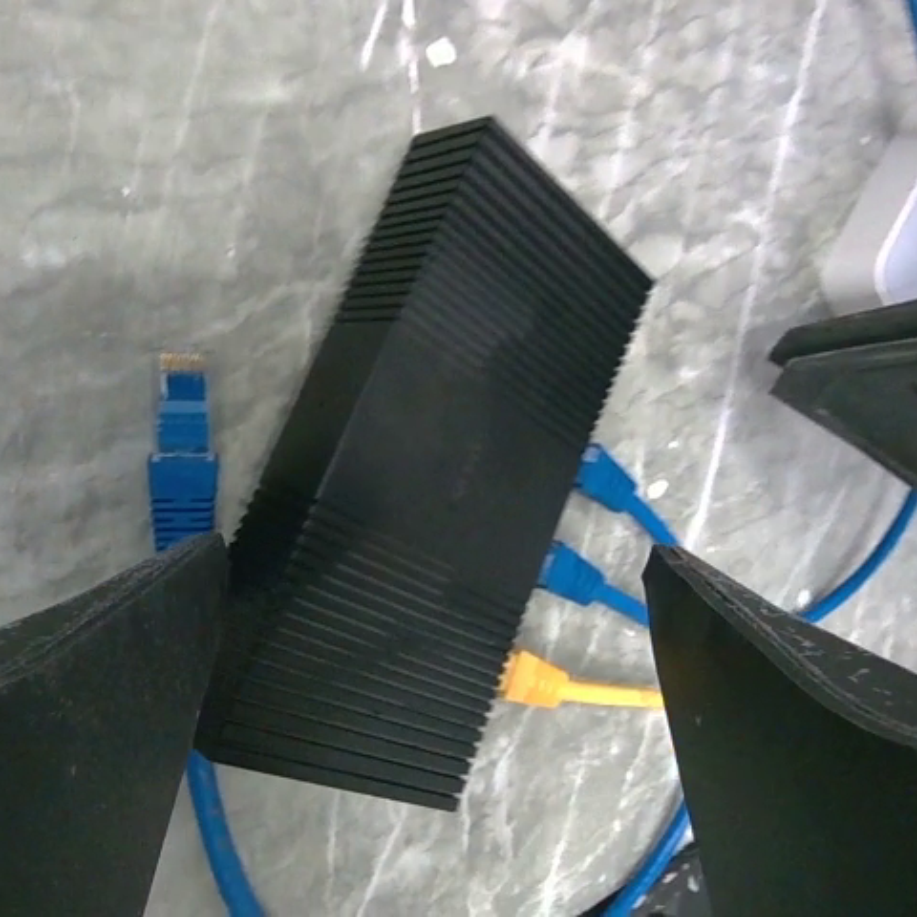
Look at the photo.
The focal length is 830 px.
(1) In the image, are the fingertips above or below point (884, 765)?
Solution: In the image, the fingertips are above point (884, 765).
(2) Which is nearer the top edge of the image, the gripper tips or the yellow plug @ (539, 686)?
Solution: The gripper tips are nearer the top of the image than the yellow plug @ (539, 686).
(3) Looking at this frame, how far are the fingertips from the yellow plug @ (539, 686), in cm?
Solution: My estimate: 7.8 centimeters.
